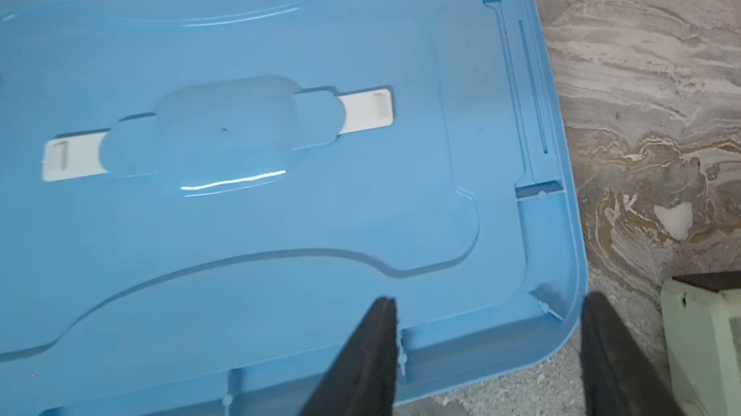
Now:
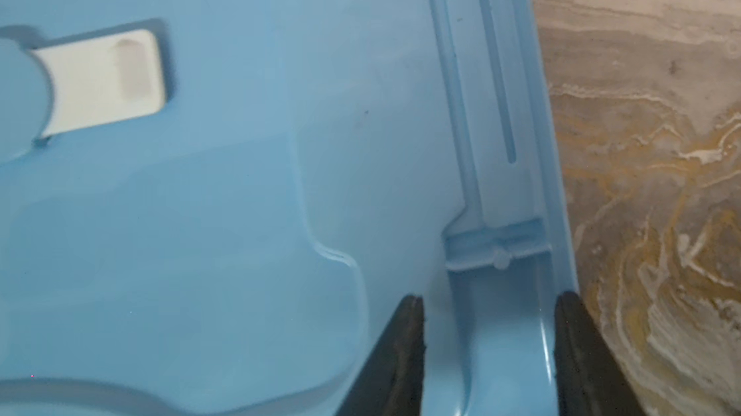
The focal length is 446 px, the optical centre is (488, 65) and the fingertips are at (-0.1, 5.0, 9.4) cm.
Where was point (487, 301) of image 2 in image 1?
[535, 220]
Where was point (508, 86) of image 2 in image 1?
[544, 120]
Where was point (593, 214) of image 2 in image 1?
[582, 183]
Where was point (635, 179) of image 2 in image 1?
[601, 167]
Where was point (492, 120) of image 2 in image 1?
[536, 135]
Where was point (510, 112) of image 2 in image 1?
[545, 131]
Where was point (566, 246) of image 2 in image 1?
[573, 195]
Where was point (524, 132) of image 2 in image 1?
[552, 140]
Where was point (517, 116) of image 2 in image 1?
[548, 133]
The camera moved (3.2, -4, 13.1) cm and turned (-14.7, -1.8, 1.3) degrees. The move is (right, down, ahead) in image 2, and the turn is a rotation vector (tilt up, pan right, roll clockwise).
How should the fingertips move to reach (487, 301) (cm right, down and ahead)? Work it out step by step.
In image 1: (535, 220)
Lens distortion: small
Without the rotation = (535, 220) rotated by (14.7, 1.8, -1.3) degrees = (549, 99)
Shift in y = 99 − 301 = -202 px
Pixels from centre = 99 − 65 = 34 px
Depth = (focal length × move down − pixels from centre × move ahead) / shift = (446 × (-4) − 34 × 13.1) / (-202) = (-1784 − 445.4) / (-202) = -2229.4 / (-202) = 11.0 cm
Right of the camera ≈ 0.0 cm
Down from the camera ≈ 5.5 cm
Offset = (right, down, depth) − fingertips = (0.0, 5.5, 11.0) − (-0.1, 5.0, 9.4) = (0.1, 0.5, 1.6) cm
Is that point where the fingertips would close? maybe
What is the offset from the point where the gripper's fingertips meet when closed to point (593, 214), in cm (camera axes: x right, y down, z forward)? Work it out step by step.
In image 1: (582, 183)
Lens distortion: small
Without the rotation = (582, 183) rotated by (14.7, 1.8, -1.3) degrees = (595, 64)
Shift in y = 64 − 214 = -150 px
Pixels from centre = 64 − 65 = -1 px
Depth = (focal length × move down − pixels from centre × move ahead) / shift = (446 × (-4) − (-1) × 13.1) / (-150) = (-1784 − (-13.1)) / (-150) = -1770.9 / (-150) = 11.8 cm
Right of the camera ≈ 2.8 cm
Down from the camera ≈ 3.7 cm
Offset = (right, down, depth) − fingertips = (2.8, 3.7, 11.8) − (-0.1, 5.0, 9.4) = (2.9, -1.3, 2.4) cm
Is that point where the fingertips would close? no
